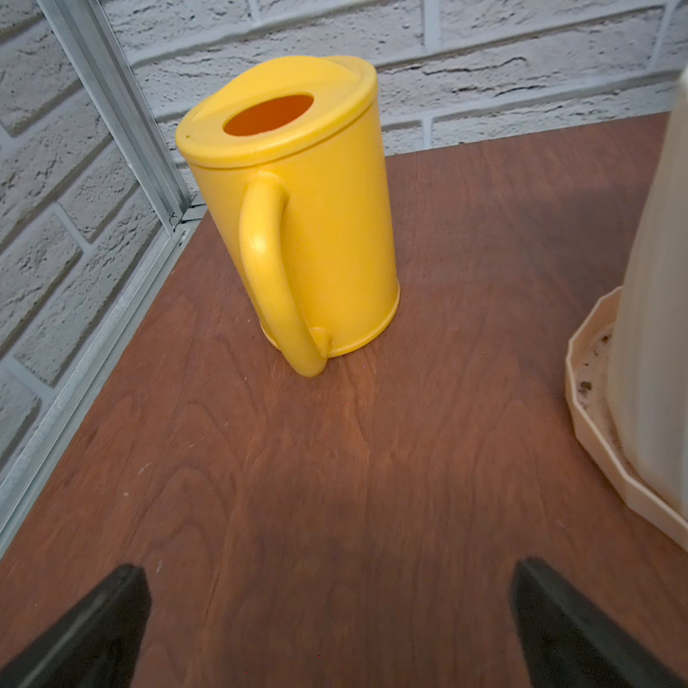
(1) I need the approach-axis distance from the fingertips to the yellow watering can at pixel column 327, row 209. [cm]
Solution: Approx. 11.8 centimetres.
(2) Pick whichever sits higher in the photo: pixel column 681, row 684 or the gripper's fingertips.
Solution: The gripper's fingertips.
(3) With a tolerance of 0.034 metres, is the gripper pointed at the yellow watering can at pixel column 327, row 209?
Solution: No
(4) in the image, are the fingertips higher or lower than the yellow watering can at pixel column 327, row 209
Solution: Lower.
